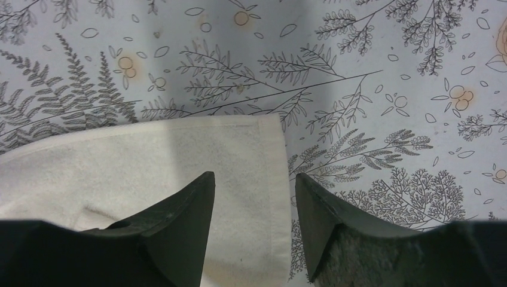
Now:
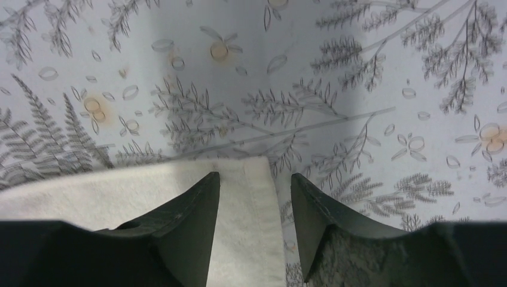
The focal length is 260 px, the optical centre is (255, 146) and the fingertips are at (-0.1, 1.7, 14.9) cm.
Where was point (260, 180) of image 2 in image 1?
[271, 133]
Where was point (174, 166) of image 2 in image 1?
[195, 122]
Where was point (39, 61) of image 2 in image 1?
[83, 21]
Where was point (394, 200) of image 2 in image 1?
[385, 154]
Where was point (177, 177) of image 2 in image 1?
[197, 132]
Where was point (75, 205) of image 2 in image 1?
[96, 159]
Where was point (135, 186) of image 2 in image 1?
[157, 141]
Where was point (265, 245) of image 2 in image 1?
[274, 200]
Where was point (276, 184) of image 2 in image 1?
[285, 138]
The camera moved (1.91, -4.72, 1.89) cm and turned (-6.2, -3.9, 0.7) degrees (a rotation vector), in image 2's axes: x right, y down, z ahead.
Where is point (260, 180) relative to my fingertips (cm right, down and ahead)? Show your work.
Same point in image 1: (271, 133)
Lens distortion: small
Without the rotation = (271, 133) rotated by (6.2, 3.9, -0.7) degrees = (289, 104)
Disparity in y = 104 − 180 = -76 px
Pixels from centre = 104 − 146 = -42 px
Depth = (focal length × move down − pixels from centre × move ahead) ÷ disparity = (260 × (-4.72) − (-42) × 1.89) ÷ (-76) = (-1227.2 − (-79.38)) ÷ (-76) = -1147.82 ÷ (-76) = 15.1 cm
Right of the camera = (x − centre x) × depth ÷ focal length = (260 − 255) × 15.1 ÷ 260 = 0.3 cm
Down from the camera = (y − centre y) × depth ÷ focal length = (180 − 146) × 15.1 ÷ 260 = 2.0 cm
From the fingertips = (right, down, depth) − fingertips = (0.3, 2.0, 15.1) − (-0.1, 1.7, 14.9) = (0.4, 0.3, 0.2) cm
Between the fingers? yes
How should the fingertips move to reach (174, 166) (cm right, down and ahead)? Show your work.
Same point in image 1: (195, 122)
Lens distortion: small
Without the rotation = (195, 122) rotated by (6.2, 3.9, -0.7) degrees = (212, 94)
Disparity in y = 94 − 166 = -72 px
Pixels from centre = 94 − 146 = -52 px
Depth = (focal length × move down − pixels from centre × move ahead) ÷ disparity = (260 × (-4.72) − (-52) × 1.89) ÷ (-72) = (-1227.2 − (-98.28)) ÷ (-72) = -1128.92 ÷ (-72) = 15.7 cm
Right of the camera = (x − centre x) × depth ÷ focal length = (174 − 255) × 15.7 ÷ 260 = -4.9 cm
Down from the camera = (y − centre y) × depth ÷ focal length = (166 − 146) × 15.7 ÷ 260 = 1.2 cm
From the fingertips = (right, down, depth) − fingertips = (-4.9, 1.2, 15.7) − (-0.1, 1.7, 14.9) = (-4.8, -0.5, 0.8) cm
Between the fingers? maybe
